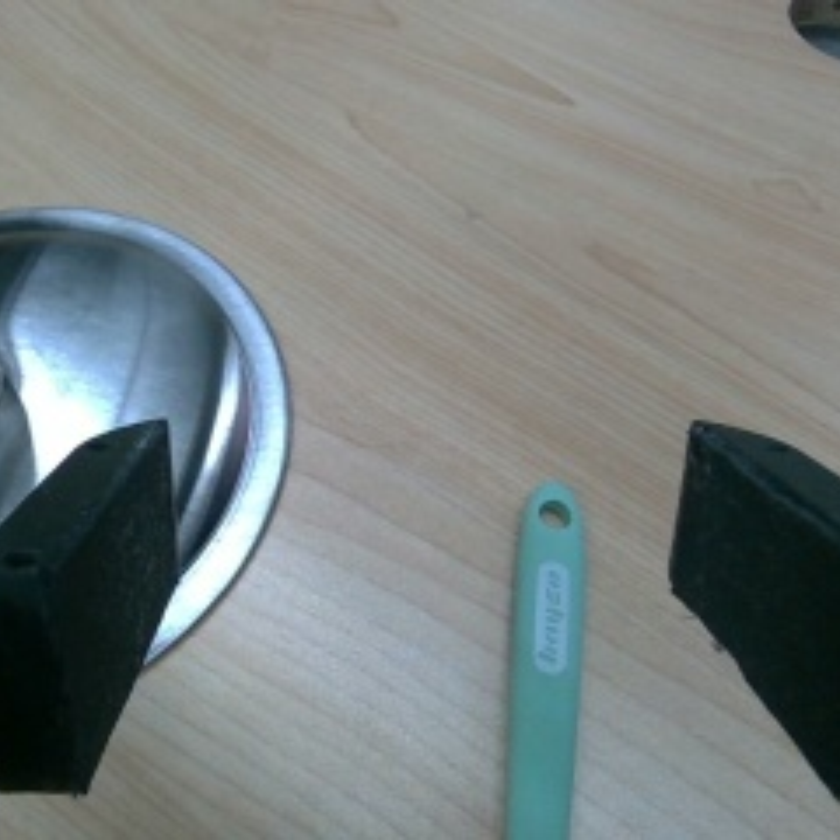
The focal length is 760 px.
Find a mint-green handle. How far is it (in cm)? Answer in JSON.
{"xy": [551, 537], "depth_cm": 17.3}
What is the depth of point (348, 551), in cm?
17.8
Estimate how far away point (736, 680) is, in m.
0.164
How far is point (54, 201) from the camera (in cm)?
23.2
